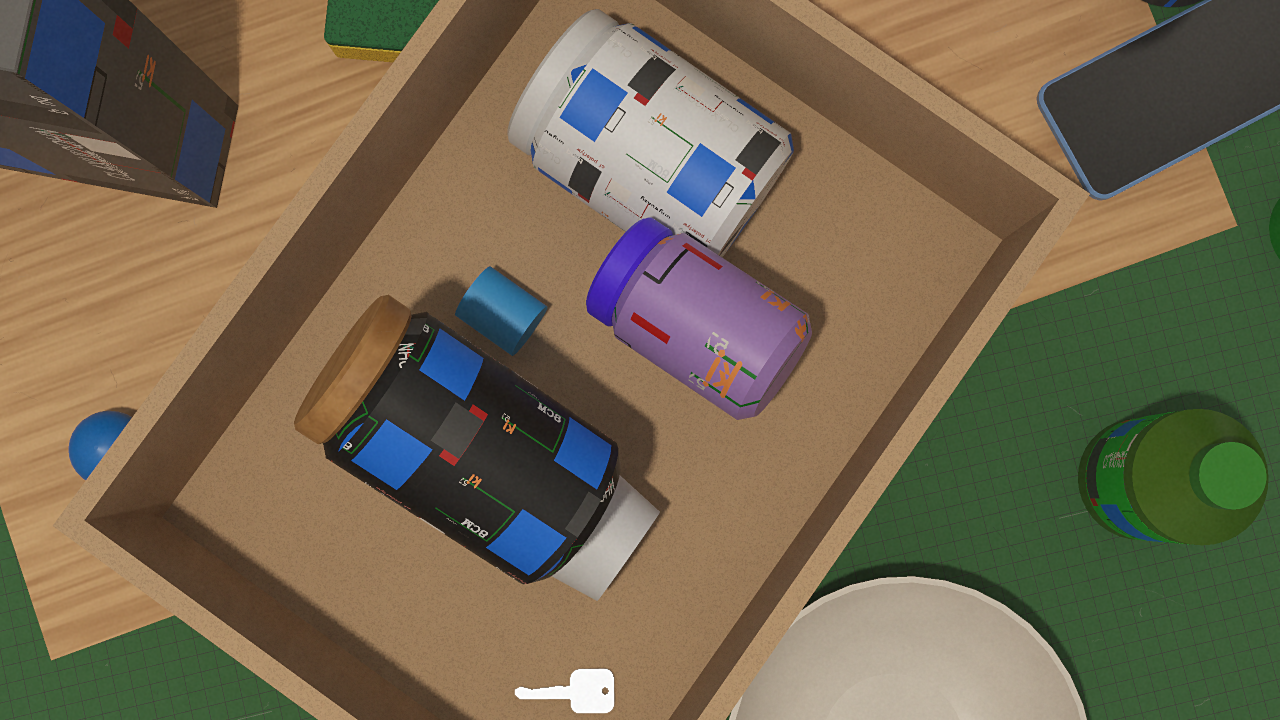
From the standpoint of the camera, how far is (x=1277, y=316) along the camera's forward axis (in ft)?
2.789

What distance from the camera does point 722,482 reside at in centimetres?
84.0

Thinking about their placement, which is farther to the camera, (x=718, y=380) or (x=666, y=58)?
(x=666, y=58)

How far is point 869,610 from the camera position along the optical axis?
0.811 meters

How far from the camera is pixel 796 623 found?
2.583 feet

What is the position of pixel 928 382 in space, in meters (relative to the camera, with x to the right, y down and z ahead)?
(0.134, 0.010, 0.739)

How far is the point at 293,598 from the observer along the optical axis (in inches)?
32.90

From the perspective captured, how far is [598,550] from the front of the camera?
77.0 cm

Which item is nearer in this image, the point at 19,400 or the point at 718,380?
the point at 718,380

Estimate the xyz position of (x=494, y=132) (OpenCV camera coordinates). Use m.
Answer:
(-0.079, -0.123, 0.857)

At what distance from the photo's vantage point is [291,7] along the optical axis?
0.866 meters

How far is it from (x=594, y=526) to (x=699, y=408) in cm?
16.1

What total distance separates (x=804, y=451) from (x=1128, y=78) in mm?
266

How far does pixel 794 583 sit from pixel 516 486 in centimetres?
13.7

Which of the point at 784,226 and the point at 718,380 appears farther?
the point at 784,226

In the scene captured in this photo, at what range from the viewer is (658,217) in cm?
77.8

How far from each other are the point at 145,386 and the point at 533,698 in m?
0.265
